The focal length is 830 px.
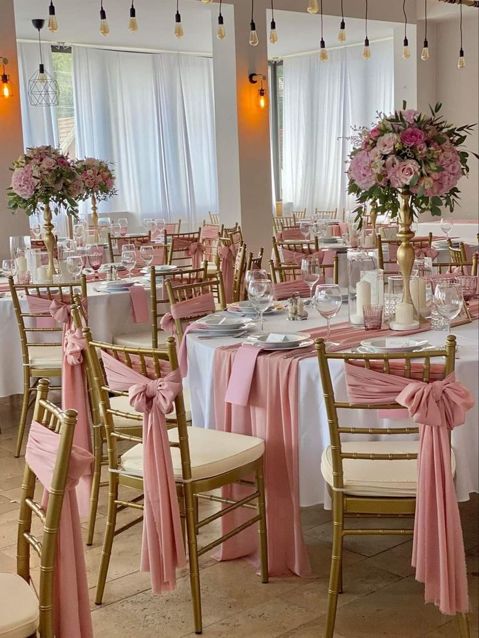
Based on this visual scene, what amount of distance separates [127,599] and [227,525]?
485mm

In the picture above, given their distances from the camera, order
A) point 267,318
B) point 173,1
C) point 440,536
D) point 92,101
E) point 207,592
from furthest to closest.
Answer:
1. point 92,101
2. point 173,1
3. point 267,318
4. point 207,592
5. point 440,536

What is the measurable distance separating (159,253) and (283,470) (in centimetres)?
539

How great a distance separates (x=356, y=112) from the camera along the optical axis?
14.2 m

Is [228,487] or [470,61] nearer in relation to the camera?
[228,487]

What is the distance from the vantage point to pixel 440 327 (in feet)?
11.3

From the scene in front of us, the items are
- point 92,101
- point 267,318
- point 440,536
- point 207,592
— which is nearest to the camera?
point 440,536

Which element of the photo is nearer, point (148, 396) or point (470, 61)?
point (148, 396)

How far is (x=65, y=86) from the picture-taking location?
1309 cm

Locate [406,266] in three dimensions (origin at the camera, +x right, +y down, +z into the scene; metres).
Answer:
(0.74, -0.23, 3.67)

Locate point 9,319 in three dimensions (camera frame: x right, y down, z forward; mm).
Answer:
(-1409, 2, 5074)

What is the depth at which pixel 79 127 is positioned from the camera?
43.2ft

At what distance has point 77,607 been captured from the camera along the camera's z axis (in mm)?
2006

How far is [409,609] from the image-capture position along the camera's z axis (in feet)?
9.53

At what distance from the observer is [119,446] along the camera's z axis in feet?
16.0

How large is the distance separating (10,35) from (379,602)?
23.5 feet

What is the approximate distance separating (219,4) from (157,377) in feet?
26.2

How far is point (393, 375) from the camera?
2516 millimetres

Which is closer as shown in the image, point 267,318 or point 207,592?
point 207,592

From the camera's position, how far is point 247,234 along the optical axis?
10.8 meters

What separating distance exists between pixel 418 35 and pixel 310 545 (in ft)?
33.7

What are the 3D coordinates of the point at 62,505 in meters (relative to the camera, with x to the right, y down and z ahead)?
(-0.41, 0.43, 1.90)

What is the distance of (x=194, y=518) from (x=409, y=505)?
751 mm
